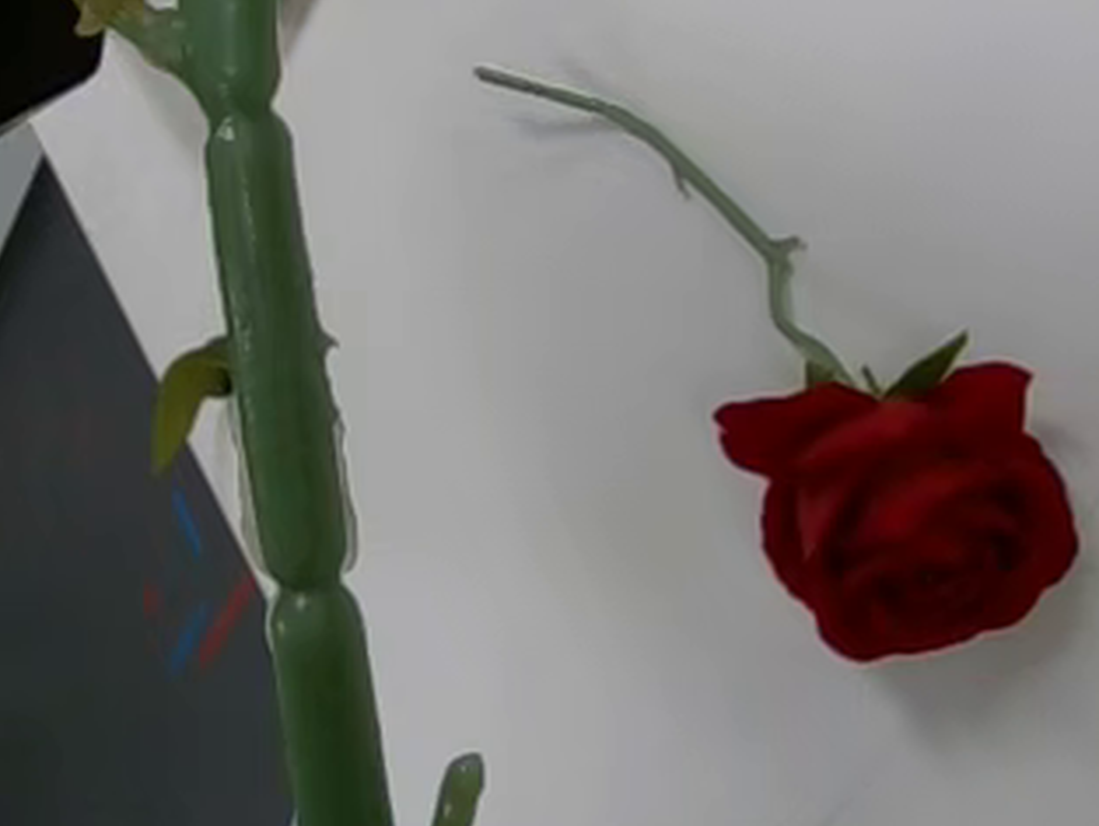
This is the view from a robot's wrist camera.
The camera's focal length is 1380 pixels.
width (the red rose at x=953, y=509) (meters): 0.079
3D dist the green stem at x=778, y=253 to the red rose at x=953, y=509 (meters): 0.136
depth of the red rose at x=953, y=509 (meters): 0.362
